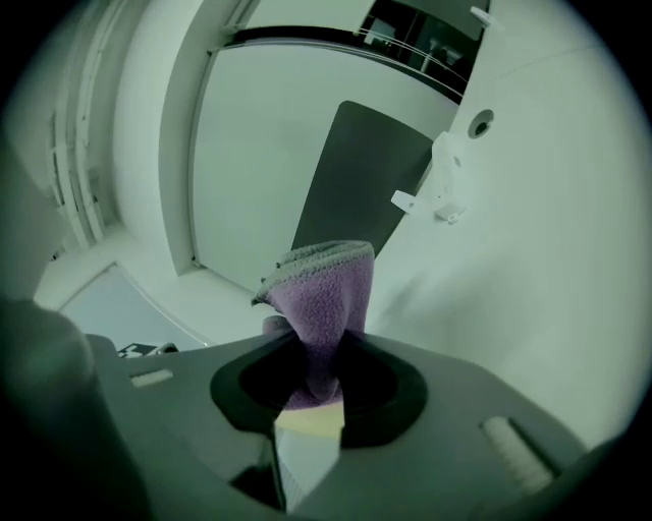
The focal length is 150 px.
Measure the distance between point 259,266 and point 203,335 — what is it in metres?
0.534

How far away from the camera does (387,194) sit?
0.348m

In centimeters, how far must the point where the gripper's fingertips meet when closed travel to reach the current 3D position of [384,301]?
25.2

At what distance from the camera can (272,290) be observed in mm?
88

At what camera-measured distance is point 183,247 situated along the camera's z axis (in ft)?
2.767

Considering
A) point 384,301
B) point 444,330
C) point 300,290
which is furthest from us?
point 384,301

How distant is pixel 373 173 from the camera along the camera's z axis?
12.87 inches

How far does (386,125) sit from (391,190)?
0.151 m

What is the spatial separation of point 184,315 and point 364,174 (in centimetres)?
116.1

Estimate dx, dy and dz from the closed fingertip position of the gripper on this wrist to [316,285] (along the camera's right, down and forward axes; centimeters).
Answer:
(0.3, -3.7, -2.2)

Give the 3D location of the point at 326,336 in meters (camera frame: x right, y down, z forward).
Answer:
(0.002, 0.048, 0.087)

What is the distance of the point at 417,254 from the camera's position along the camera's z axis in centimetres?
26.4

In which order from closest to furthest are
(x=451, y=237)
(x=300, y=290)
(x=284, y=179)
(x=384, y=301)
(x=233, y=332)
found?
1. (x=300, y=290)
2. (x=451, y=237)
3. (x=384, y=301)
4. (x=284, y=179)
5. (x=233, y=332)

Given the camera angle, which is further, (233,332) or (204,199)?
(233,332)

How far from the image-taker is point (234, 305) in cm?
90.7

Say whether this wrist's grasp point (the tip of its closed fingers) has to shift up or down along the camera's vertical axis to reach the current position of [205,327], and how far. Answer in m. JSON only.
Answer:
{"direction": "down", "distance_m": 0.367}

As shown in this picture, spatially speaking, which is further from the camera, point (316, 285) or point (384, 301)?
point (384, 301)

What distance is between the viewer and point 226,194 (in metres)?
0.646

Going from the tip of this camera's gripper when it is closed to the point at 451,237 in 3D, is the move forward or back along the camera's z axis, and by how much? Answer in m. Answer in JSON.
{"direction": "forward", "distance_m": 0.082}

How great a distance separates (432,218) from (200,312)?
3.875 ft

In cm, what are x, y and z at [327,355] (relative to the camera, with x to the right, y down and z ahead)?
(0.3, 6.5, 9.0)

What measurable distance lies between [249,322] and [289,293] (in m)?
0.977

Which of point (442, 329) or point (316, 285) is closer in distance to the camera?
point (316, 285)

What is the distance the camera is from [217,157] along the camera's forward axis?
1.821 feet

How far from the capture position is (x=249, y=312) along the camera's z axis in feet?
2.981

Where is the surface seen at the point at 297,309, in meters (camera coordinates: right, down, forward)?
(-0.014, 0.030, 0.083)

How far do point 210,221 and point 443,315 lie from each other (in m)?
1.017
